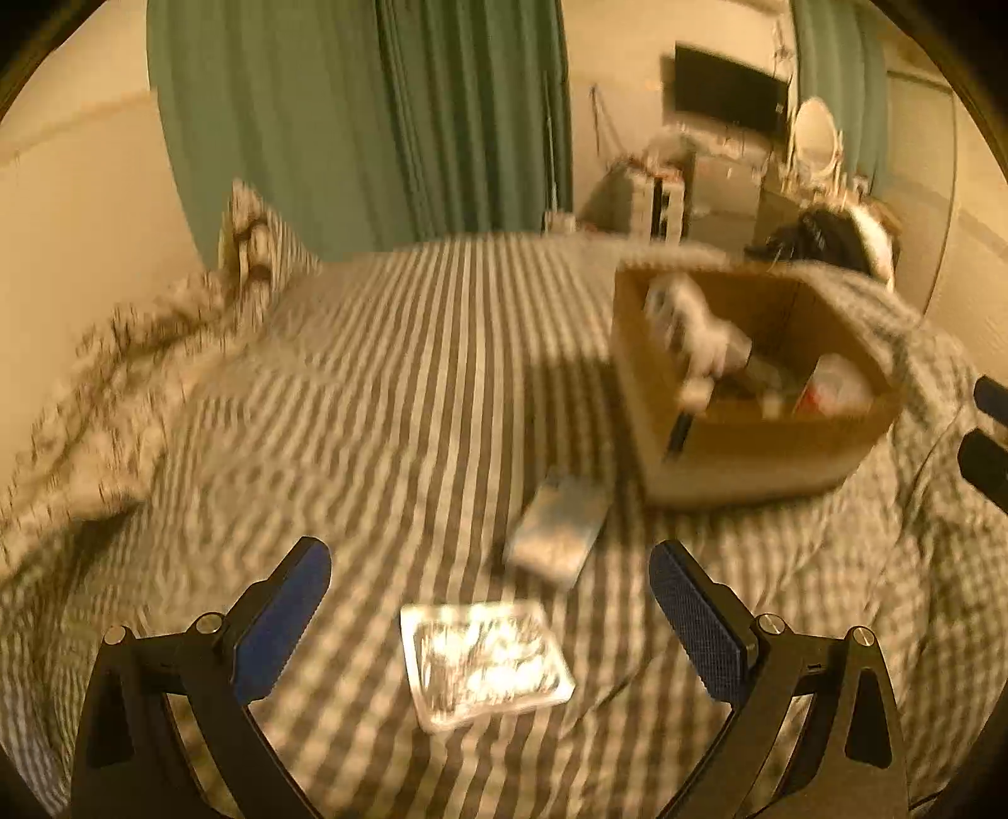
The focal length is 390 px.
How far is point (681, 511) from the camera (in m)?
0.260
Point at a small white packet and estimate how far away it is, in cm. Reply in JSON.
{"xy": [558, 530], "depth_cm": 24.9}
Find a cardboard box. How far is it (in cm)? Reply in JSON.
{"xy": [722, 456], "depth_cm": 20.1}
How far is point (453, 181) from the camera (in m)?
1.828
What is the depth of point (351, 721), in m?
0.137
